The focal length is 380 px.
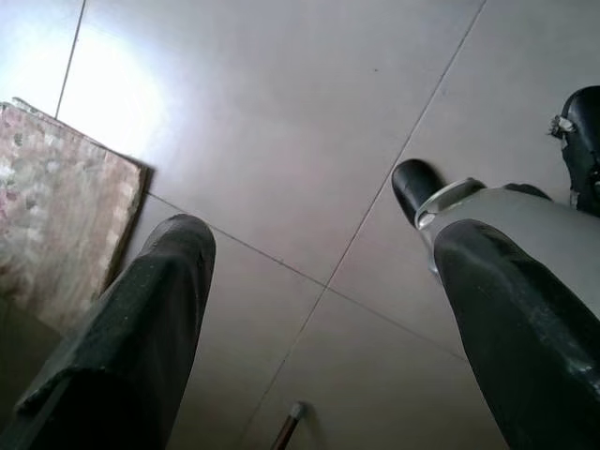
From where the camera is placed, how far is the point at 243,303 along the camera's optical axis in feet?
2.33

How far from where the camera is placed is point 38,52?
2.175ft

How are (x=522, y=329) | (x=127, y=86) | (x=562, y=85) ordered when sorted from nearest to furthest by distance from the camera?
(x=522, y=329), (x=562, y=85), (x=127, y=86)

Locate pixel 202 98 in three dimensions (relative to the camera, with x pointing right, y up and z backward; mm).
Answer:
(-166, 209, -628)

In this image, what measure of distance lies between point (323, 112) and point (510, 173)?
0.992 ft

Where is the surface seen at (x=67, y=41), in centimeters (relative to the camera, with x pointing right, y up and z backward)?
(-40.3, 31.6, -64.8)

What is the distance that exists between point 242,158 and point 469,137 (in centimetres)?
36.3

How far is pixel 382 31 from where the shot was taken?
0.56 meters

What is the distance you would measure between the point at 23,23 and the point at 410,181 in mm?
710

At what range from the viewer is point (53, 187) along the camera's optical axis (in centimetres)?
71.4

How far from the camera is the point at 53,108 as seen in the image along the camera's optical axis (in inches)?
26.84

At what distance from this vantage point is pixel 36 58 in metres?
0.67

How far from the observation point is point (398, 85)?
0.57 meters

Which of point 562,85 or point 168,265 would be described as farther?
point 562,85

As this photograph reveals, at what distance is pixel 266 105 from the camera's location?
0.61 meters

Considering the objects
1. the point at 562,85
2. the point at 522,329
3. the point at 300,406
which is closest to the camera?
the point at 522,329

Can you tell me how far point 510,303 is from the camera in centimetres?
6.8

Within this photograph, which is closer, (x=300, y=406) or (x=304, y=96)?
(x=304, y=96)

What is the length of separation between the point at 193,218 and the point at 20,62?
800 millimetres

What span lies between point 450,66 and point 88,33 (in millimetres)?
593

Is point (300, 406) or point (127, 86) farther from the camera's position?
point (300, 406)

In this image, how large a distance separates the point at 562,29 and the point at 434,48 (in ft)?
0.56

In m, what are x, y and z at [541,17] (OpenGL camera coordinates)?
(0.333, 0.289, -0.523)
